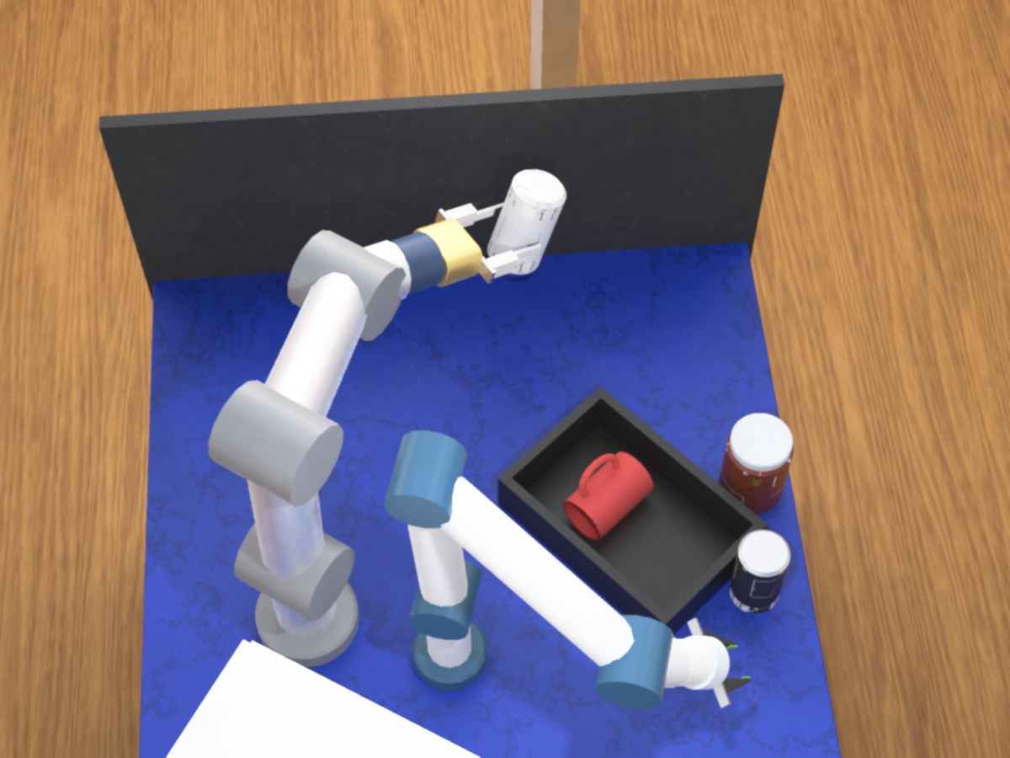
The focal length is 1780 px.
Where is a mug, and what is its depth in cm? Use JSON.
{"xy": [607, 493], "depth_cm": 236.3}
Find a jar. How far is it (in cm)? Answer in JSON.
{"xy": [757, 461], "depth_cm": 231.3}
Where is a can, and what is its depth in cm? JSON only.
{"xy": [759, 571], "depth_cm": 224.7}
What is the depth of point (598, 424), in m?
2.496
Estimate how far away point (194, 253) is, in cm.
258.1
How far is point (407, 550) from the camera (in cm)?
240.0
